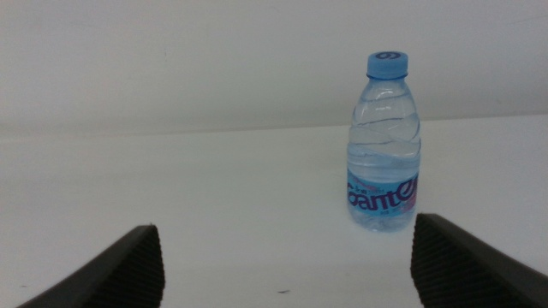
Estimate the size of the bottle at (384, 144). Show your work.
True span ≈ 16.1 cm
Edges: (384, 51), (384, 231)
Span in pixels = 231 - 51 = 180 px
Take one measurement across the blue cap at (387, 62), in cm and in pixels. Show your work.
True span ≈ 2.4 cm
Edges: (387, 51), (387, 79)
Span in pixels = 79 - 51 = 28 px
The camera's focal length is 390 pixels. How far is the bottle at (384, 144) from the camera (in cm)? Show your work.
Distance from the camera = focal length × true span / span in pixels = 390 × 16.1 / 180 = 34.9 cm
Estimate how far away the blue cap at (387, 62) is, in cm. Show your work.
Distance from the camera = focal length × true span / span in pixels = 390 × 2.4 / 28 = 33.4 cm
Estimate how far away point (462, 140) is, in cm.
53.4
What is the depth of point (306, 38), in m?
0.597
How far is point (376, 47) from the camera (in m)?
0.600
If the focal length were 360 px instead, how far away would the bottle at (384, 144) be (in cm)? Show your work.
Distance from the camera = focal length × true span / span in pixels = 360 × 16.1 / 180 = 32.2 cm
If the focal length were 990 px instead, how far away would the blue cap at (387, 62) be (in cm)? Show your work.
Distance from the camera = focal length × true span / span in pixels = 990 × 2.4 / 28 = 84.9 cm
